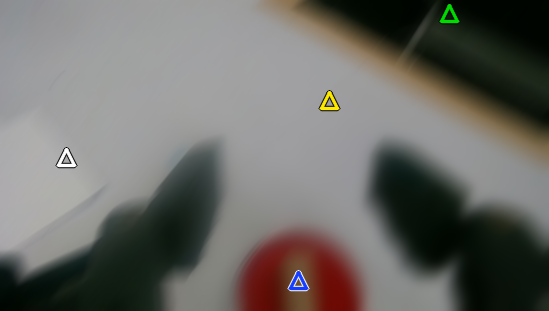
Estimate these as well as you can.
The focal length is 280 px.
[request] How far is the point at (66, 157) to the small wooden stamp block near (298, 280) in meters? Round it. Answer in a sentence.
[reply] That's roughly 0.19 m.
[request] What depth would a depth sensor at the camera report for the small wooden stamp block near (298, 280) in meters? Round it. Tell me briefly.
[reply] Maybe 0.15 m.
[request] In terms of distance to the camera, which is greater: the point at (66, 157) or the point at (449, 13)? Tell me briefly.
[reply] the point at (449, 13)
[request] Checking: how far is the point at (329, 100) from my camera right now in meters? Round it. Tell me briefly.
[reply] Looks like 0.30 m.
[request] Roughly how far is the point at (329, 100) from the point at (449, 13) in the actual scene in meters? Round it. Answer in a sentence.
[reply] My estimate is 1.37 m.
